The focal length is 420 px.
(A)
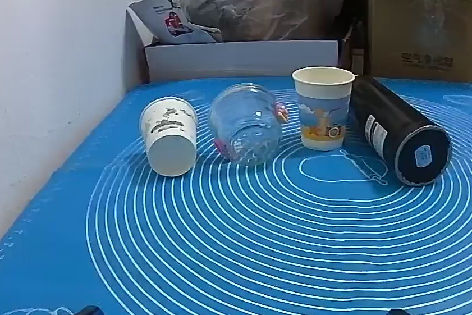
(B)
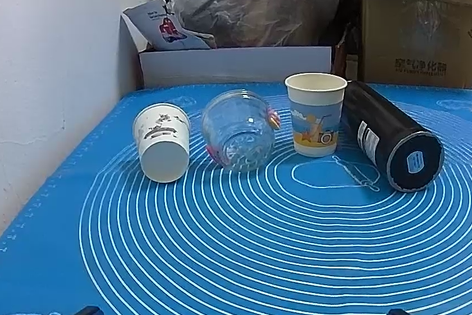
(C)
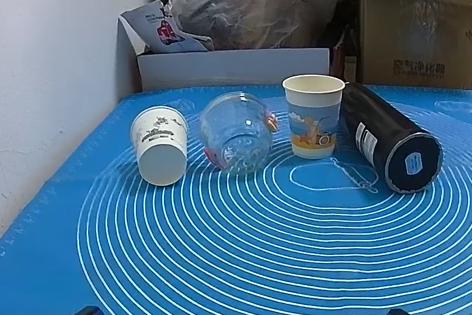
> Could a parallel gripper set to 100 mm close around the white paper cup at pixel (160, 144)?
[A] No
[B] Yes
[B] Yes
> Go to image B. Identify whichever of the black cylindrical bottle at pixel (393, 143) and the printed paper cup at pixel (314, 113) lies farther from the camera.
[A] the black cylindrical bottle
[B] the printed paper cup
[B] the printed paper cup
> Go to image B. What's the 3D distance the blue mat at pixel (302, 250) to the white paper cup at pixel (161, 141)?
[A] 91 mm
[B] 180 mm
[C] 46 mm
[B] 180 mm
